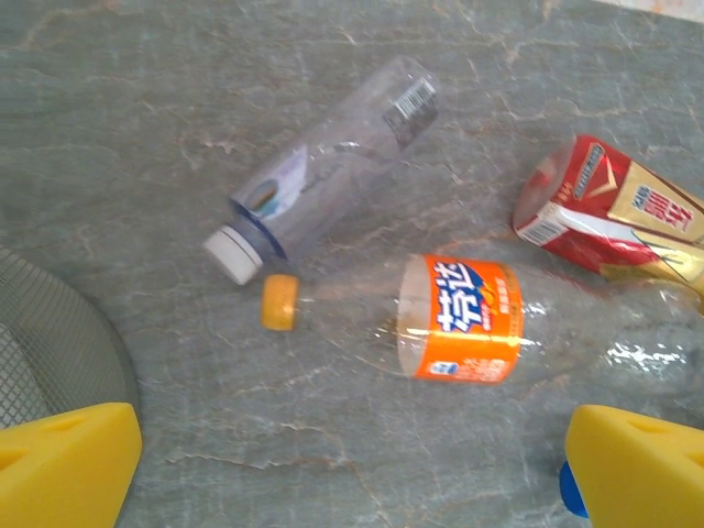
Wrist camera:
For it to be horizontally centred in the picture, the white cap at (x=234, y=255) would have to travel to the right.
If the robot picked up the white cap at (x=234, y=255), it would carry it to the blue cap at (x=567, y=488) by moving it to the right in the frame.
Sliding the white cap at (x=234, y=255) over to the blue cap at (x=567, y=488) would move it in the image in this vertical direction: down.
